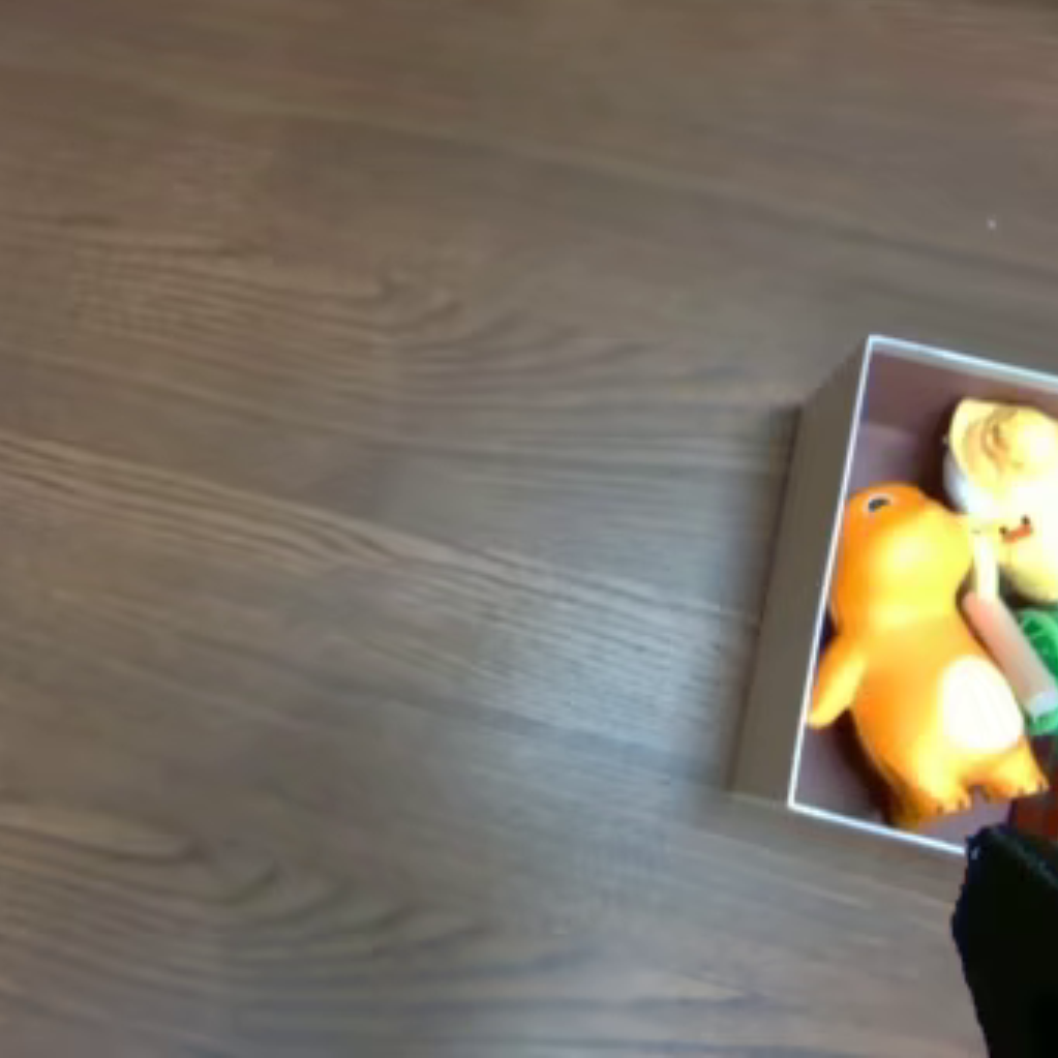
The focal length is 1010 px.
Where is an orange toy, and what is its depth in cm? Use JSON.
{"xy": [910, 671], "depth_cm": 40.6}
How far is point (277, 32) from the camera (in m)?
0.550
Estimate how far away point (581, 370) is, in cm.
50.3
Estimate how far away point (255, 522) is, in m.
0.486
